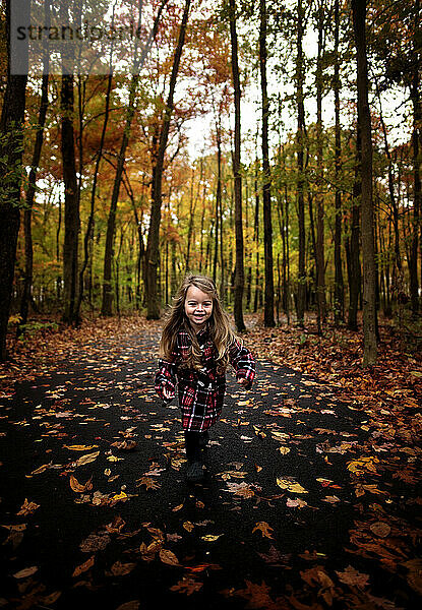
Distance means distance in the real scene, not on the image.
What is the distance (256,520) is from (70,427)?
255cm

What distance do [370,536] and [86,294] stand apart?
26093 millimetres

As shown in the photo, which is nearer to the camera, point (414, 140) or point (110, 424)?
point (110, 424)

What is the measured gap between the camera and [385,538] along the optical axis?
78.7 inches

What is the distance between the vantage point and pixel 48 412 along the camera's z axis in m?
4.27

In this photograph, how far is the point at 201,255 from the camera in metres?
32.2

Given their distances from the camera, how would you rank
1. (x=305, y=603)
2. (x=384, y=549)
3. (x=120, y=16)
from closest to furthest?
(x=305, y=603) → (x=384, y=549) → (x=120, y=16)

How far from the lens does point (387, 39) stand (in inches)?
252

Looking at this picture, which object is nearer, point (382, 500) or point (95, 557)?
point (95, 557)

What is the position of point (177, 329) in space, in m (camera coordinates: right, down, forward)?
(-0.31, 0.23, 2.91)

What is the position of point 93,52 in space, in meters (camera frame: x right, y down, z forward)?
(-4.81, -10.31, 13.03)

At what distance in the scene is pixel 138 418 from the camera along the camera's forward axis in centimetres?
418

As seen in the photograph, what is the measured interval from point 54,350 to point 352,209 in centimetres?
1181

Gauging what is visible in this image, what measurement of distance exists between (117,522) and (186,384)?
3.54 feet

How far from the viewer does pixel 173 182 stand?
2380 cm

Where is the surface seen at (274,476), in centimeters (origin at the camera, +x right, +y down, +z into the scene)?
(55, 150, 280)

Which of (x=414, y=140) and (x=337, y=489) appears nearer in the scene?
(x=337, y=489)

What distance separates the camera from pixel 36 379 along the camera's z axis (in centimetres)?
588

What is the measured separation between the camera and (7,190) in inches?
195

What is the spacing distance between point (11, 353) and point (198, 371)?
6.77m

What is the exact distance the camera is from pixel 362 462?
3.03 meters

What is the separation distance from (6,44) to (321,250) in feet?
33.2

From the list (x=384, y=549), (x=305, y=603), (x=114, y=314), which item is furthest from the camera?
(x=114, y=314)
